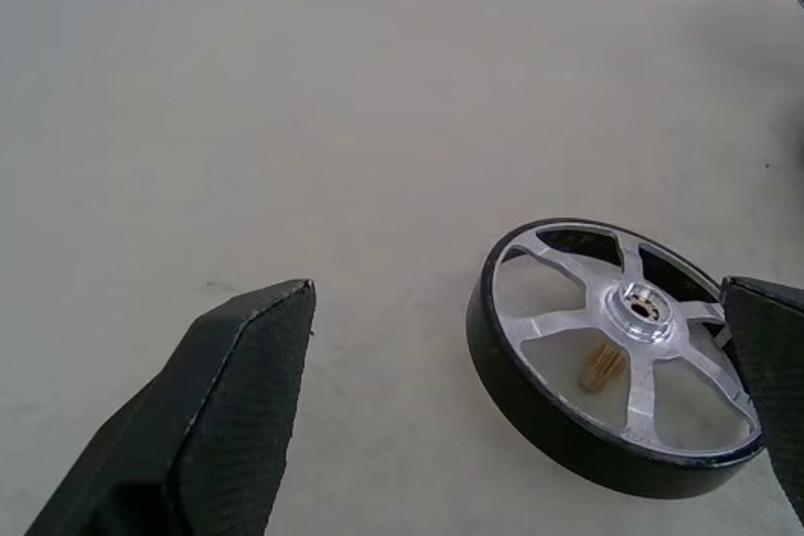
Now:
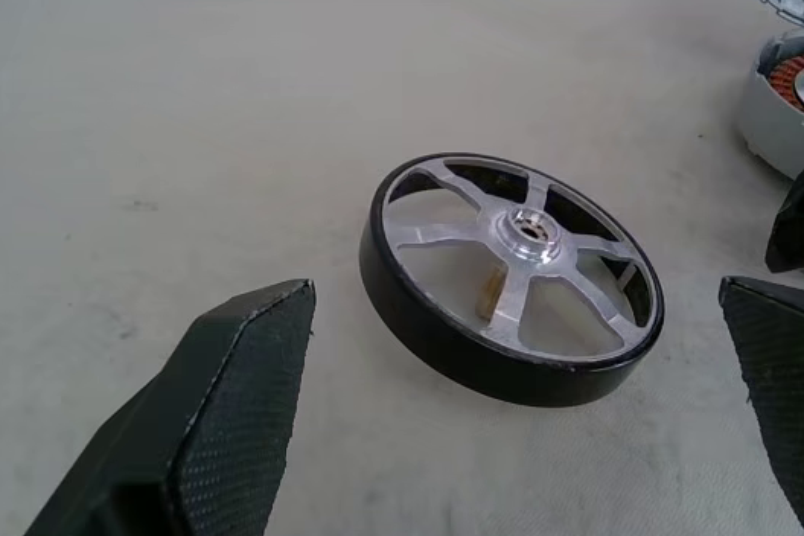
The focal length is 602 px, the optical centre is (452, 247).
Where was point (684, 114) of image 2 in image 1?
[746, 144]
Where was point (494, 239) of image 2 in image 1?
[607, 322]
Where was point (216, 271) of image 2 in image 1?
[311, 364]
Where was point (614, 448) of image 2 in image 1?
[747, 527]
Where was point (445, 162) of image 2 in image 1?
[537, 232]
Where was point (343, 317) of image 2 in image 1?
[450, 406]
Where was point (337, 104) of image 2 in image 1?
[397, 164]
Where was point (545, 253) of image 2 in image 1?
[659, 332]
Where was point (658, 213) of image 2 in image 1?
[740, 257]
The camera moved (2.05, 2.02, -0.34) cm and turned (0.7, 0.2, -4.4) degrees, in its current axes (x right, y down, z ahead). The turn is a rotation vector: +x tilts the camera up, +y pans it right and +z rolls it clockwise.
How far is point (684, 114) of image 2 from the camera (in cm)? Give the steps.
In image 1: (746, 144)
Lens distortion: small
Without the rotation = (746, 144) rotated by (-0.7, -0.2, 4.4) degrees = (750, 174)
Shift in x = 750 - 684 = 66 px
Pixels from centre = 750 - 452 = 298 px
Depth = (focal length × move right - pixels from centre × move ahead) / shift = (602 × 2.05 - 298 × (-0.34)) / 66 = (1234.1 - (-101.32)) / 66 = 1335.42 / 66 = 20.2 cm
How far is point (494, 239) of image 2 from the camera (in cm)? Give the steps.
In image 1: (607, 322)
Lens distortion: small
Without the rotation = (607, 322) rotated by (-0.7, -0.2, 4.4) degrees = (599, 341)
Shift in x = 599 - 494 = 105 px
Pixels from centre = 599 - 452 = 147 px
Depth = (focal length × move right - pixels from centre × move ahead) / shift = (602 × 2.05 - 147 × (-0.34)) / 105 = (1234.1 - (-49.98)) / 105 = 1284.08 / 105 = 12.2 cm
